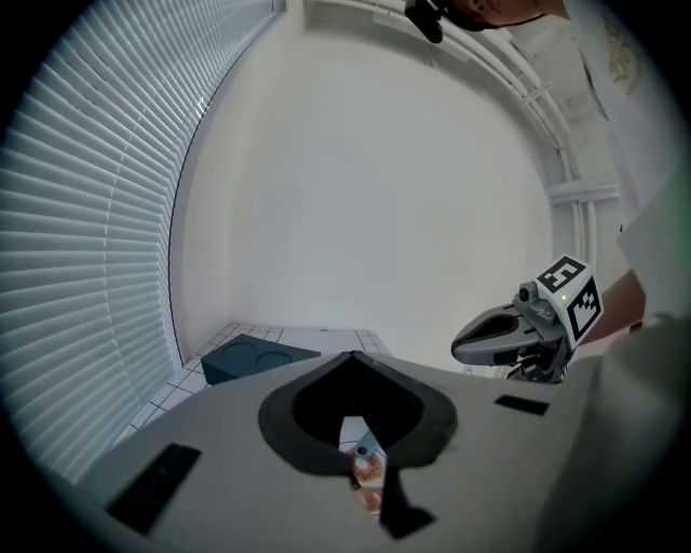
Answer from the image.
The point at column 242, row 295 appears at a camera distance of 23.4 inches.
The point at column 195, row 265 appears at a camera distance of 14.8 inches.
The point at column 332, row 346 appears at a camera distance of 21.2 inches.
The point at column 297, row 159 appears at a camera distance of 22.9 inches.
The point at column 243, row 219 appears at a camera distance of 22.3 inches.
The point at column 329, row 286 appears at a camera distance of 25.8 inches.
